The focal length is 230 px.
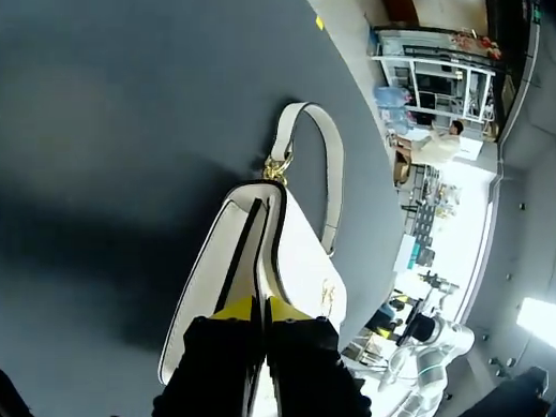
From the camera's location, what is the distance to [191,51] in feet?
0.34

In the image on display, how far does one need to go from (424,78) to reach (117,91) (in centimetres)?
409.8

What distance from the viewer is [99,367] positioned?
0.09m

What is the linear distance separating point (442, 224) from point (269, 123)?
6084 millimetres

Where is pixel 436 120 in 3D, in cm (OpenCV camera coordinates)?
(303.9, -168.6, 330.0)

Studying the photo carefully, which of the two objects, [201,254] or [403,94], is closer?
[201,254]

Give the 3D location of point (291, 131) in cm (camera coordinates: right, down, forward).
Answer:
(1.2, -6.2, 17.4)

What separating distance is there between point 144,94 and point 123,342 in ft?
0.50

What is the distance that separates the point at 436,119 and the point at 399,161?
168.7cm

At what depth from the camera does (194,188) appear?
13.2cm

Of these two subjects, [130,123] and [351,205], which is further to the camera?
[351,205]

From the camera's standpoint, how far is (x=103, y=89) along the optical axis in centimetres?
7.4

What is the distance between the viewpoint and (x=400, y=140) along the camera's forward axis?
12.467 ft

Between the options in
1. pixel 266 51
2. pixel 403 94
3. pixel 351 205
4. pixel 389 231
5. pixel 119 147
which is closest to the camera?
pixel 119 147

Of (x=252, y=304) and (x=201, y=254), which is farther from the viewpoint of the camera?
(x=201, y=254)

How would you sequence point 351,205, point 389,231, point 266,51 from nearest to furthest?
point 266,51 < point 351,205 < point 389,231

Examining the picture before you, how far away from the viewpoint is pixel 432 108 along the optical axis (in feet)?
10.15

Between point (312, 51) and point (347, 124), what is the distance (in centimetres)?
11.9

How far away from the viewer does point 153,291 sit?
0.395 feet

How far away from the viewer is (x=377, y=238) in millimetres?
616

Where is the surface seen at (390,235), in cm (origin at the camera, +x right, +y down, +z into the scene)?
(46.0, 10.4, 84.0)

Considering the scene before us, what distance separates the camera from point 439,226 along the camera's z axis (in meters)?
4.62

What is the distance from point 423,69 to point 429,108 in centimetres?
94.0
